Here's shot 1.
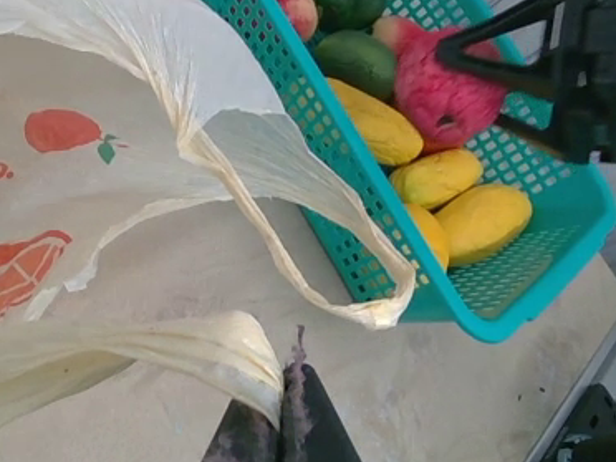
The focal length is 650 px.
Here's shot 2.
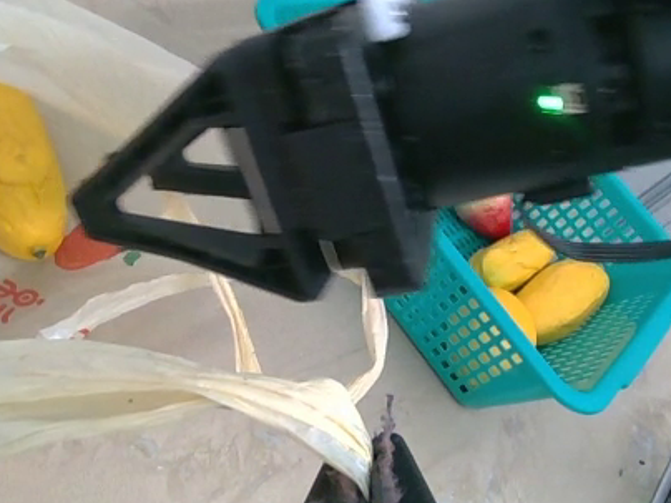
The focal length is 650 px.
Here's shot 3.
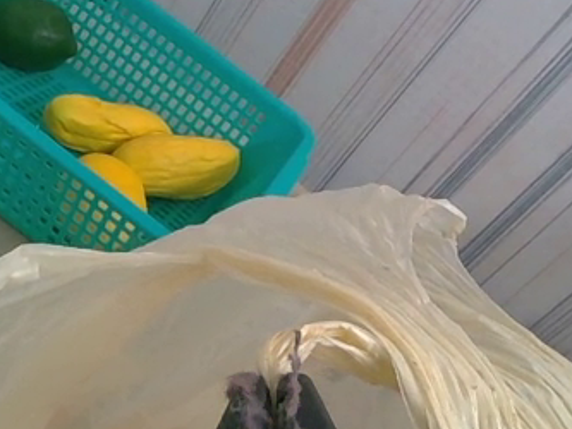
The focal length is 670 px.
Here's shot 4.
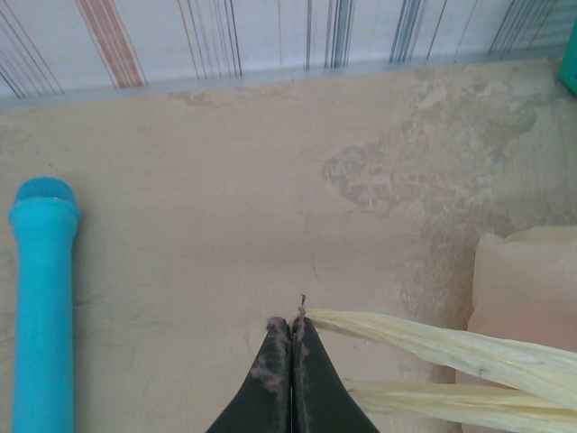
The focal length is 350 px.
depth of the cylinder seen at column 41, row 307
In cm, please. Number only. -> 24.0
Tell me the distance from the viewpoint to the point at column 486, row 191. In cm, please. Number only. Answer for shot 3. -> 74.1
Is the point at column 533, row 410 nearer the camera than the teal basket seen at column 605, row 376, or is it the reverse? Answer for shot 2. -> teal basket seen at column 605, row 376
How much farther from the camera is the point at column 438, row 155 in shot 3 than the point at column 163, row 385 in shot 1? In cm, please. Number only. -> 37.4
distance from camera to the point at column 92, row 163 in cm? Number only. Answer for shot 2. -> 42.4
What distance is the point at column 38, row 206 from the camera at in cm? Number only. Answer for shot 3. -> 43.9
